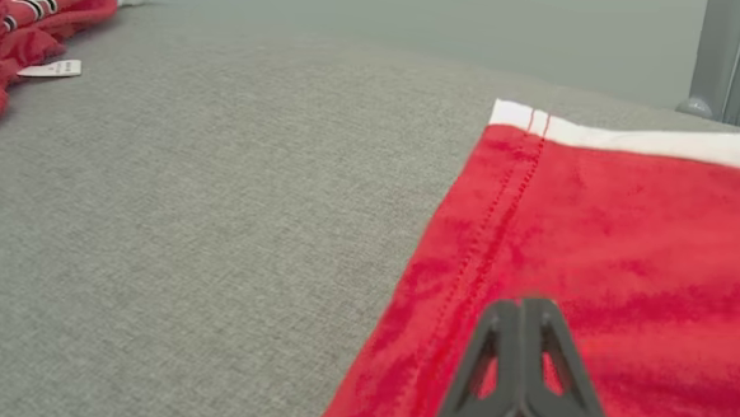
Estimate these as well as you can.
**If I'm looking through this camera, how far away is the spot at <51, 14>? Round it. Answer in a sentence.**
From the viewpoint of this photo, the spot at <51, 14> is 45 centimetres away.

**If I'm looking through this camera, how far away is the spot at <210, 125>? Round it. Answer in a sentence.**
From the viewpoint of this photo, the spot at <210, 125> is 33 centimetres away.

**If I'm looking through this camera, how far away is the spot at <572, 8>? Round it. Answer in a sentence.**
From the viewpoint of this photo, the spot at <572, 8> is 65 centimetres away.

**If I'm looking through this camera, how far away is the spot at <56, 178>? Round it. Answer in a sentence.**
From the viewpoint of this photo, the spot at <56, 178> is 31 centimetres away.

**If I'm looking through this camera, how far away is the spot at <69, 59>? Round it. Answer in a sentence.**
From the viewpoint of this photo, the spot at <69, 59> is 44 centimetres away.

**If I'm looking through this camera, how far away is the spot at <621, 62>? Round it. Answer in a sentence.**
From the viewpoint of this photo, the spot at <621, 62> is 64 centimetres away.

